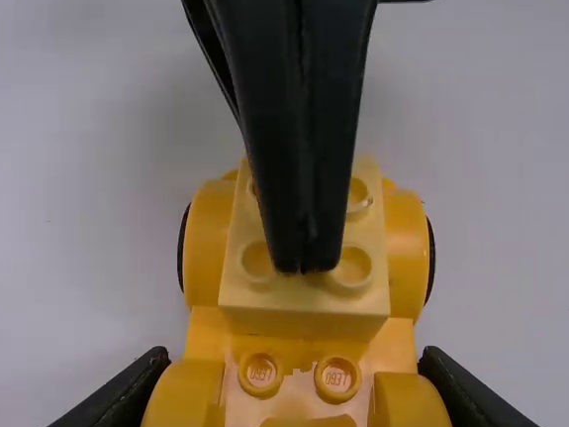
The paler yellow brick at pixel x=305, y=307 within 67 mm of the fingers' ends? yep
